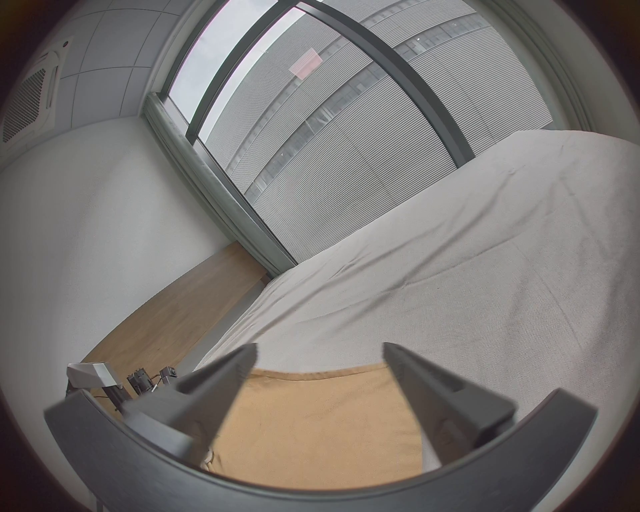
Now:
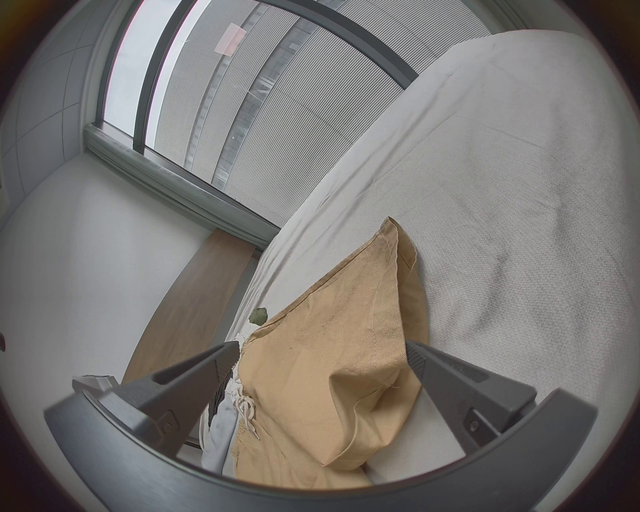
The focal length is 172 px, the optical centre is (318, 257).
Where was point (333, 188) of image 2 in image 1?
[360, 256]
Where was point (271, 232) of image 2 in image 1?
[286, 264]
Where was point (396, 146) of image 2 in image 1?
[439, 248]
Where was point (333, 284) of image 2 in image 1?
[328, 387]
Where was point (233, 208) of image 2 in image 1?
[258, 229]
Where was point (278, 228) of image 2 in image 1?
[294, 262]
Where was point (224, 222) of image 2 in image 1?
[245, 238]
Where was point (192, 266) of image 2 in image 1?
[200, 269]
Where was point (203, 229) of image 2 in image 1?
[224, 236]
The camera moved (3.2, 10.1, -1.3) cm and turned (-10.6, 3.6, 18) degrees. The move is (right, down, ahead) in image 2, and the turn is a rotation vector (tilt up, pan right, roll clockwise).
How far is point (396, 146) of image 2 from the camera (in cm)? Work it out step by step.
In image 1: (439, 248)
Lens distortion: too large to triangulate
Estimated depth ≈ 33.1 cm
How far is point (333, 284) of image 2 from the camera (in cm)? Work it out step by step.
In image 1: (328, 387)
Lens distortion: too large to triangulate
Estimated depth ≈ 27.5 cm
